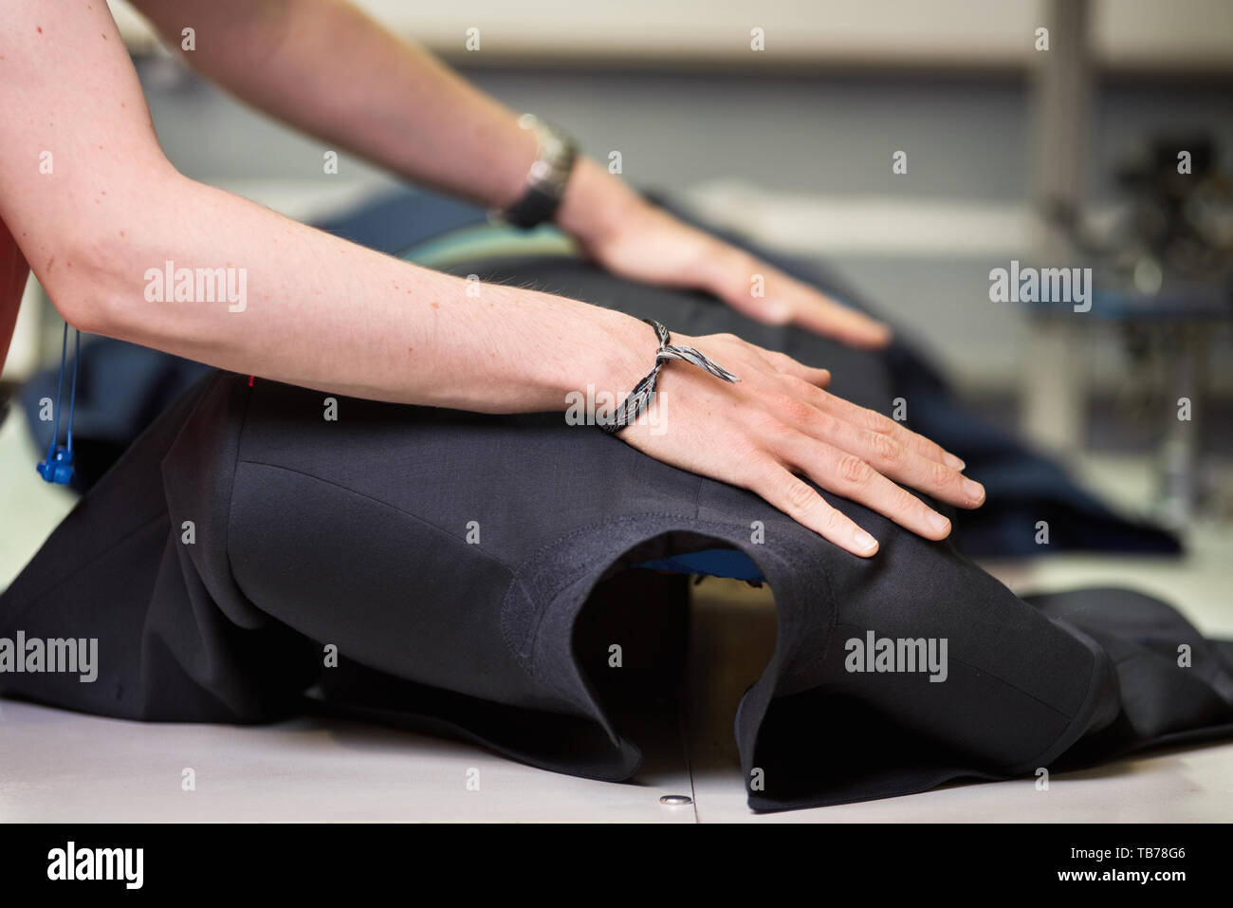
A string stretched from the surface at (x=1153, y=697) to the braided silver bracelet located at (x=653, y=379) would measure 35.9 cm.
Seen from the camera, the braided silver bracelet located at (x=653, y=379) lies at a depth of 100.9 cm.
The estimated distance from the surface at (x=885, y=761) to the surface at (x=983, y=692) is 7.1 cm.
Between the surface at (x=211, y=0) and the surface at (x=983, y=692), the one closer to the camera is the surface at (x=983, y=692).
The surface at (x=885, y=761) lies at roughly 104.2 cm from the camera.
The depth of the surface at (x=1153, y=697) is 112.2 cm.
